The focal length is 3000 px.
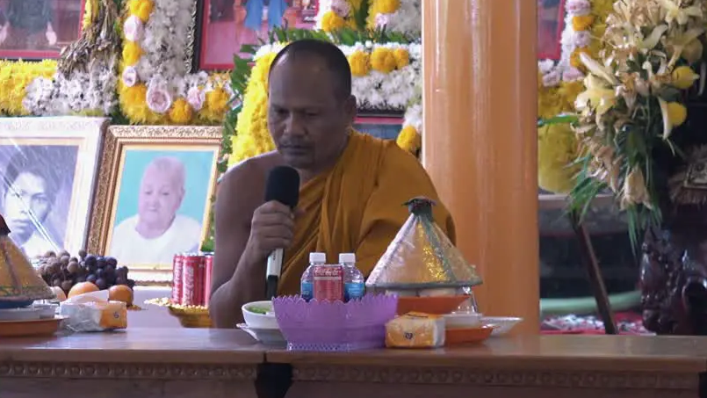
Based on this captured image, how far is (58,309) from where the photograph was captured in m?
6.77

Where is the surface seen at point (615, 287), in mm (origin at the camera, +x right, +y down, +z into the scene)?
(1211, 410, 13844)

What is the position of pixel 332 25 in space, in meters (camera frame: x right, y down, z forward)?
(-0.10, -0.86, 14.89)

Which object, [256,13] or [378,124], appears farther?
[256,13]

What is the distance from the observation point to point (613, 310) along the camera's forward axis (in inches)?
522

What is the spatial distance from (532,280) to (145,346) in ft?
10.8

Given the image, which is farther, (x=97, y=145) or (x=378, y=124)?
(x=97, y=145)

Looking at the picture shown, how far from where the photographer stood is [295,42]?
25.2ft

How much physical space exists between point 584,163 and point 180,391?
5.04 meters

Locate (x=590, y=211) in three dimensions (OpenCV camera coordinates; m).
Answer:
(1.07, 0.06, 13.47)

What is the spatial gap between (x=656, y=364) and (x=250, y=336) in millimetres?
1258

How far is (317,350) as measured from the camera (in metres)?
5.72

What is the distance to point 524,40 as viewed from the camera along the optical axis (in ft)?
29.3

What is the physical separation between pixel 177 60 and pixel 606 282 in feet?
10.9

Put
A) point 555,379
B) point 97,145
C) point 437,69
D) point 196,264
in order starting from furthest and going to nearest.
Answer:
point 97,145 → point 196,264 → point 437,69 → point 555,379

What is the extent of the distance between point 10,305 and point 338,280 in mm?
963

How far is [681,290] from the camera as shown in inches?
389

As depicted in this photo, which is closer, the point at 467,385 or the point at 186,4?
the point at 467,385

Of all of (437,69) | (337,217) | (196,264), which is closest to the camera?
(337,217)

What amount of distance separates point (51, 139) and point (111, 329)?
926cm

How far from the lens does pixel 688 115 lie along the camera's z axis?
10065 millimetres

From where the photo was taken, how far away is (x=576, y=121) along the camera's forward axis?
10.5m

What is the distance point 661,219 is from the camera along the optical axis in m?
9.98
